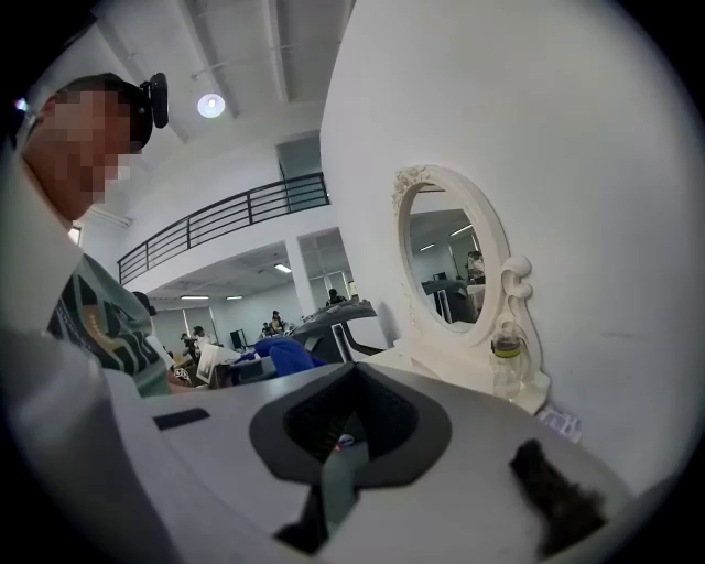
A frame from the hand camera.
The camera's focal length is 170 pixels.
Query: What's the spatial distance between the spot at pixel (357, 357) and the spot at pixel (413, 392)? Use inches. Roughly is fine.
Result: 50 in
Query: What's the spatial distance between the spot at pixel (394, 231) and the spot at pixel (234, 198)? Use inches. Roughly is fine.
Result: 150 in
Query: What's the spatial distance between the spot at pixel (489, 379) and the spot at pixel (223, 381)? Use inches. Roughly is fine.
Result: 25 in
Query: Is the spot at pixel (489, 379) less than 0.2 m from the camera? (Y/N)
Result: N
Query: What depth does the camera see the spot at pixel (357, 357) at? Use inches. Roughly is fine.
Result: 48 in
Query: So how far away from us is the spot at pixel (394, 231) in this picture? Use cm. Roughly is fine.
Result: 85 cm
